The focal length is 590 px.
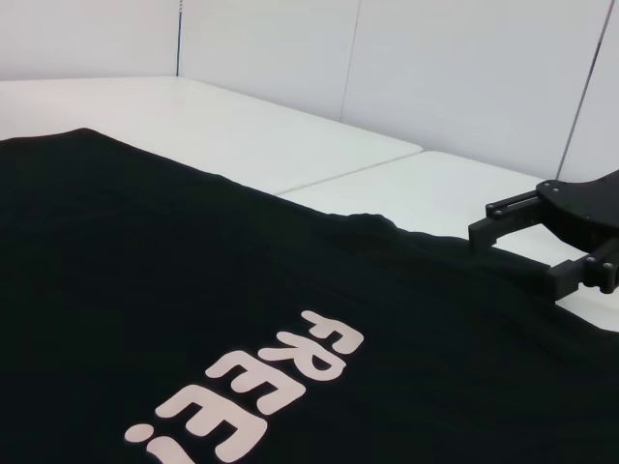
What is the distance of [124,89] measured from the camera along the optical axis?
0.953m

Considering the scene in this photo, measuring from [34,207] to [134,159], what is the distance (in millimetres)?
163

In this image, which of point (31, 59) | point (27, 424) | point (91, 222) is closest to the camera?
point (27, 424)

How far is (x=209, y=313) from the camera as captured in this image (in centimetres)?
37.9

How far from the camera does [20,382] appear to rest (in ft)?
0.980

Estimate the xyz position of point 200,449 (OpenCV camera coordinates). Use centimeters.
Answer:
(-4.7, 9.8, 27.1)

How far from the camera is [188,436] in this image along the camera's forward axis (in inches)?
10.95

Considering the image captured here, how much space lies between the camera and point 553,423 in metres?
0.323

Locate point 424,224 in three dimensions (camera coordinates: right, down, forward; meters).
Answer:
(0.122, -0.010, 0.593)

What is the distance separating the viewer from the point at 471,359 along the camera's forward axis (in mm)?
371

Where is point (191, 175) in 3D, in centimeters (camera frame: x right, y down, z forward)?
(-11.7, -6.2, 61.8)

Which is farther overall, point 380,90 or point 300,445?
point 380,90

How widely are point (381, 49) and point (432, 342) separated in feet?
2.072

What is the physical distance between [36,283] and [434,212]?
403mm

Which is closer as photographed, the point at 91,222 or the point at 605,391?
the point at 605,391

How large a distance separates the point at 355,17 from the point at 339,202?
0.421 m

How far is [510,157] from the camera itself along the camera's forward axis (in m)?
0.850

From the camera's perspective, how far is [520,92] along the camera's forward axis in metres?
0.821

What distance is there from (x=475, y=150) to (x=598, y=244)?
0.476m

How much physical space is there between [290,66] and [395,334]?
2.317 feet

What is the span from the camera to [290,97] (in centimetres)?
101.2

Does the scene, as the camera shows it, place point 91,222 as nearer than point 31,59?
Yes

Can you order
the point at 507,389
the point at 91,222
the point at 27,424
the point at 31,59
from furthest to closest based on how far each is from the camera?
the point at 31,59, the point at 91,222, the point at 507,389, the point at 27,424
